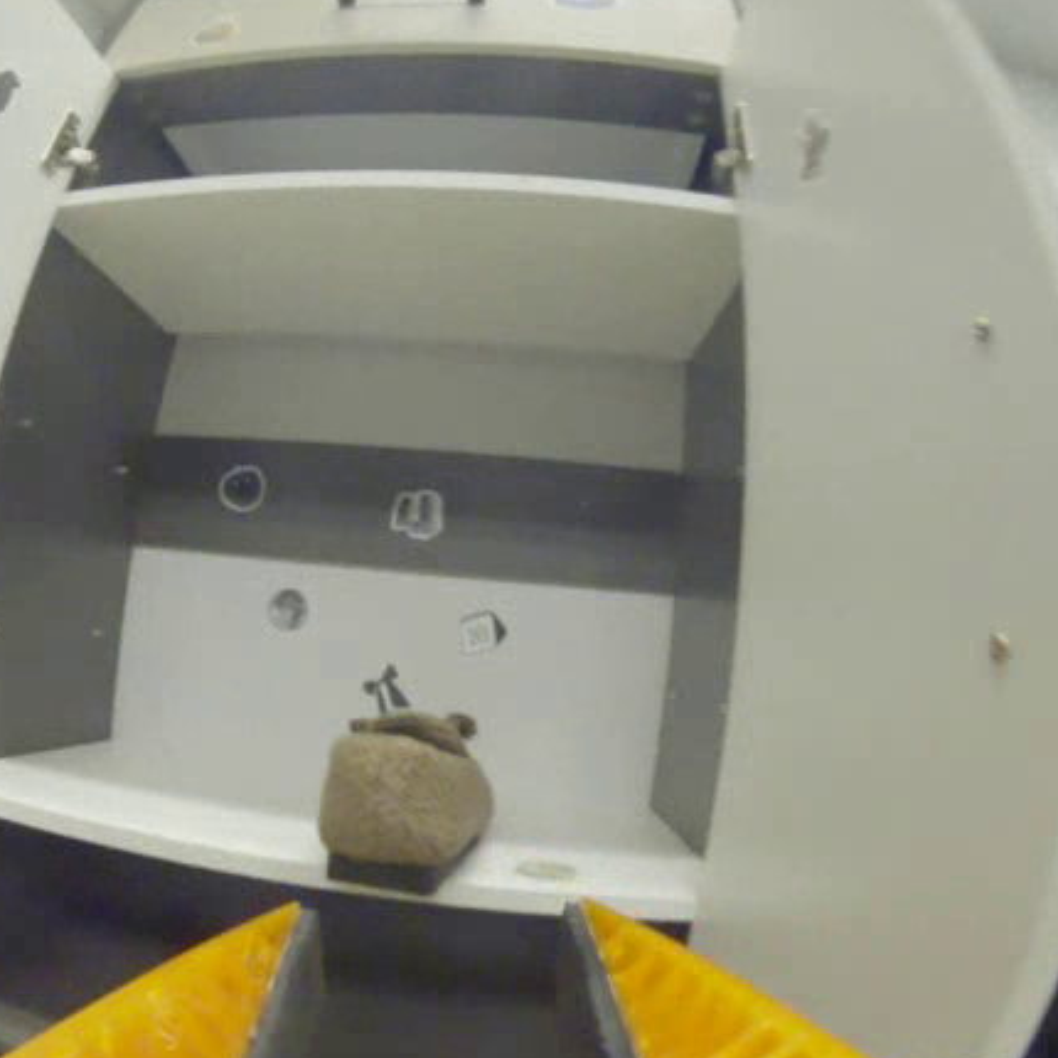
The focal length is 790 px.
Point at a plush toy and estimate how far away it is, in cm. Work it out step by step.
Pixel: (409, 793)
Edges: (322, 792), (492, 808)
Apparent size = √((492 - 322)² + (808 - 792)²) = 171 px
True size ≈ 8.0 cm
Distance = focal length × true size / apparent size = 790 × 8.0 / 171 = 37.0 cm
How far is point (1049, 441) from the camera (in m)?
0.143
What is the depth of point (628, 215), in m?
0.431
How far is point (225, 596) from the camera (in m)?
0.681
